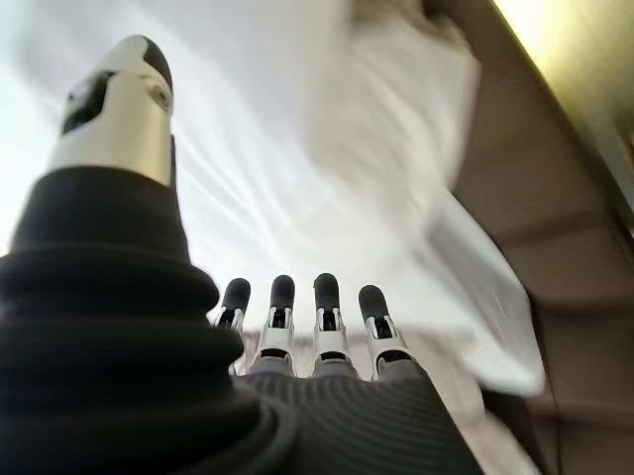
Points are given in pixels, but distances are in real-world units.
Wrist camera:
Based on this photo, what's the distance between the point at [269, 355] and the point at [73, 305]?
Roughly 6.8 centimetres.
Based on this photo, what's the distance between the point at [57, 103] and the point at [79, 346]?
Roughly 42.4 centimetres.
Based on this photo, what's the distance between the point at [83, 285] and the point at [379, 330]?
Roughly 9.0 centimetres.
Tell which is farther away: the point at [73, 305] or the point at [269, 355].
The point at [269, 355], I'd say.
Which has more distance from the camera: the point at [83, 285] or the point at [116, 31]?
I think the point at [116, 31].
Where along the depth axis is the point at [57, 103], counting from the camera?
The point at [57, 103] sits about 34.0 centimetres away.
